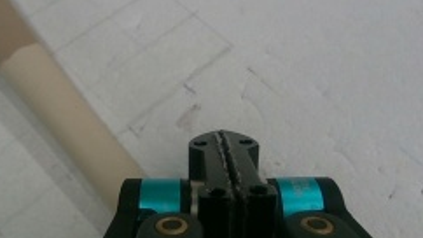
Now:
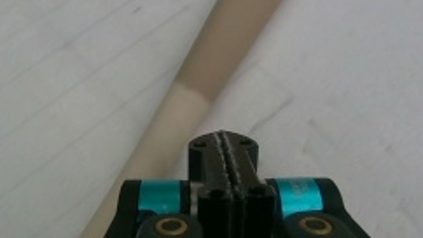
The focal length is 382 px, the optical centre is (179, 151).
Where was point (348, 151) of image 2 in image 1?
[286, 95]
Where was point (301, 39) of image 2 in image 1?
out of view
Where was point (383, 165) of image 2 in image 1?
[320, 108]
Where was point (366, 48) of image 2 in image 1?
[302, 2]
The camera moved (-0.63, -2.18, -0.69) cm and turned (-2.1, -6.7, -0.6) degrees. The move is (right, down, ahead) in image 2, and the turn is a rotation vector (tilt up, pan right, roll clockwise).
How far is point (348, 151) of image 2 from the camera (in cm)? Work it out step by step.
In image 1: (286, 95)
Lens distortion: small
Corrected for the turn = (286, 95) rotated by (2.1, 6.7, 0.6) degrees = (338, 79)
Shift in y = 79 - 151 = -72 px
Pixels from centre = 79 - 151 = -72 px
Depth = (focal length * move down - pixels from centre * move ahead) / shift = (382 * (-2.18) - (-72) * (-0.69)) / (-72) = (-832.76 - 49.68) / (-72) = -882.44 / (-72) = 12.3 cm
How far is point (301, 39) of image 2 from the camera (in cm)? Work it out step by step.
In image 1: out of view, so can't triangulate
Depth ≈ 14.3 cm
